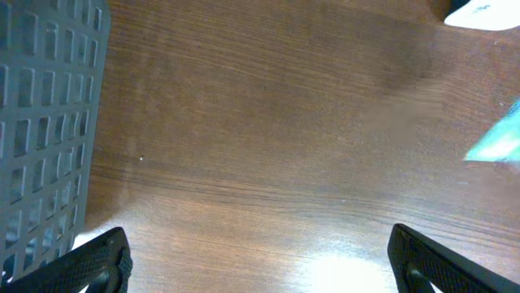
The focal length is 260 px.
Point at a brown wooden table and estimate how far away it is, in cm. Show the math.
Location: (244, 122)
Opposite edges: (95, 146), (470, 146)
Size in pixels = 470 - 95 = 375 px
Physical size: about 50.3 cm
Distance from the camera = focal length * physical size / size in pixels = 260 * 50.3 / 375 = 34.9 cm
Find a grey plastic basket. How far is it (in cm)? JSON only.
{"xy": [41, 122], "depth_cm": 22.0}
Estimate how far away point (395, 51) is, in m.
0.333
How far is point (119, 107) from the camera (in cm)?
33.0
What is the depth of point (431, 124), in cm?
35.2
